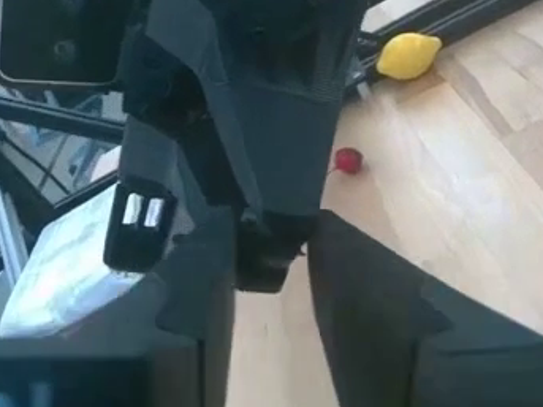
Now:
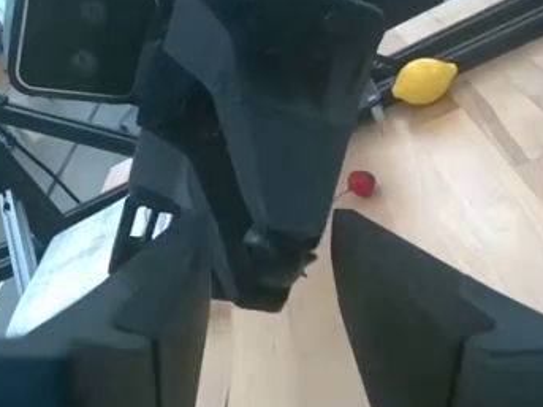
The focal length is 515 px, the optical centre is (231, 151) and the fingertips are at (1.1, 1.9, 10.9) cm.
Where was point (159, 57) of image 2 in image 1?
[141, 42]
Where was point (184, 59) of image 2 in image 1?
[167, 43]
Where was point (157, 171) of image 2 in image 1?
[147, 158]
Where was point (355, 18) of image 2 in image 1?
out of view
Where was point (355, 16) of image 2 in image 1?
out of view
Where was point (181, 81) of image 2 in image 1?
[165, 65]
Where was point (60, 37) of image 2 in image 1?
[39, 26]
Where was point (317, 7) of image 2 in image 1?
out of view
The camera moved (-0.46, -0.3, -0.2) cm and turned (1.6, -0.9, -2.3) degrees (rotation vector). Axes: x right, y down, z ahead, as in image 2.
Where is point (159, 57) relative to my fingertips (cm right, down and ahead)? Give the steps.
Match in image 1: (141, 42)
Lens distortion: small
With the camera's turn undone = (141, 42) rotated by (-1.6, 0.9, 2.3) degrees = (154, 54)
Disparity in x = 154 - 159 = -5 px, too small to triangulate
Estimated depth: about 17.7 cm
Right of the camera = (x - centre x) * depth / focal length = (159 - 231) * 17.7 / 515 = -2.5 cm
Down from the camera = (y - centre y) * depth / focal length = (57 - 151) * 17.7 / 515 = -3.2 cm
Offset = (right, down, depth) - fingertips = (-2.5, -3.2, 17.7) - (1.1, 1.9, 10.9) = (-3.6, -5.1, 6.8) cm
Between the fingers? no
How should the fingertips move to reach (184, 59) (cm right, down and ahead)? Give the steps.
Match in image 1: (167, 43)
Lens distortion: small
With the camera's turn undone = (167, 43) rotated by (-1.6, 0.9, 2.3) degrees = (180, 56)
Disparity in x = 180 - 184 = -4 px, too small to triangulate
Estimated depth: about 14.9 cm
Right of the camera = (x - centre x) * depth / focal length = (184 - 231) * 14.9 / 515 = -1.4 cm
Down from the camera = (y - centre y) * depth / focal length = (59 - 151) * 14.9 / 515 = -2.7 cm
Offset = (right, down, depth) - fingertips = (-1.4, -2.7, 14.9) - (1.1, 1.9, 10.9) = (-2.5, -4.6, 4.0) cm
Between the fingers? no
